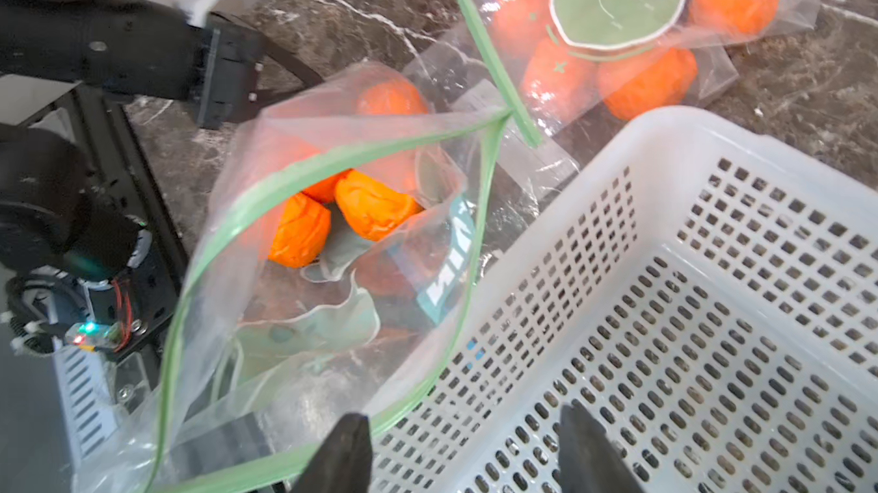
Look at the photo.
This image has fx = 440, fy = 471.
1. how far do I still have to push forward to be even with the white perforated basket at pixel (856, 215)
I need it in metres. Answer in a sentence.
Measured along the approach axis, the fingertips are short of the white perforated basket at pixel (856, 215) by 0.13 metres.
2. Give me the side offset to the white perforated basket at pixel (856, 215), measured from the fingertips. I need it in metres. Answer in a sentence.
With respect to the gripper tips, the lateral displacement of the white perforated basket at pixel (856, 215) is 0.20 metres right.
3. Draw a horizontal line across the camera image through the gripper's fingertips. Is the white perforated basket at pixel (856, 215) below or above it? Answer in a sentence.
The white perforated basket at pixel (856, 215) appears above the gripper's fingertips in the camera image.
